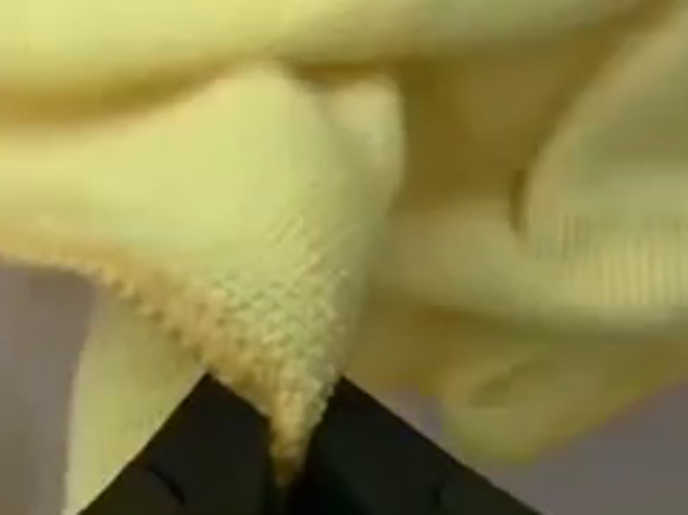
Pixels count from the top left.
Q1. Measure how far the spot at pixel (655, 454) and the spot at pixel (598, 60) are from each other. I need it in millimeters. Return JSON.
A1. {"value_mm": 85}

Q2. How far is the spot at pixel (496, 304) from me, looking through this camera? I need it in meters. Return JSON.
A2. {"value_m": 0.154}

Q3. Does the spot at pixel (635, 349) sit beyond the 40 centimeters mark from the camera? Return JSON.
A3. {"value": false}

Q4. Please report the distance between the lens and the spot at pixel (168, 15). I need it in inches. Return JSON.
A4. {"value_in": 5.6}

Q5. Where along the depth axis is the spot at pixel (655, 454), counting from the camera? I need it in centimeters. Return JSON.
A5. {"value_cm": 19.4}

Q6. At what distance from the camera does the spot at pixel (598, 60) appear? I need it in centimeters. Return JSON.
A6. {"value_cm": 15.2}

